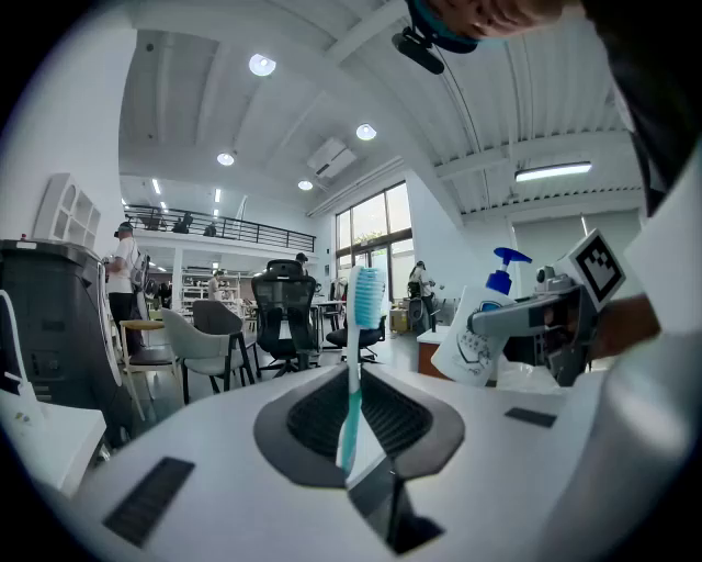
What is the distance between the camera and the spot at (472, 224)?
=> 3037 mm.
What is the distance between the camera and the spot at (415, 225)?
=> 3975 mm.
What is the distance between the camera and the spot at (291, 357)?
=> 1278 mm.
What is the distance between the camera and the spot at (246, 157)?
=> 4245 mm.
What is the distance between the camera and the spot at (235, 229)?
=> 4888 mm.
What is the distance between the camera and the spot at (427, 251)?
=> 3722 mm.
